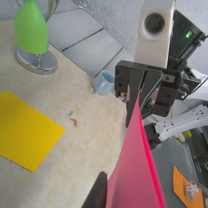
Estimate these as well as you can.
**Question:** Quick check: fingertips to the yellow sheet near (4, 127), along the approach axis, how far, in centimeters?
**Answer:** That'd be 19.6 centimeters.

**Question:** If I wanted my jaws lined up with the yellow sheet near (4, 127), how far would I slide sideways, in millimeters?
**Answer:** Should be 300 millimeters left.

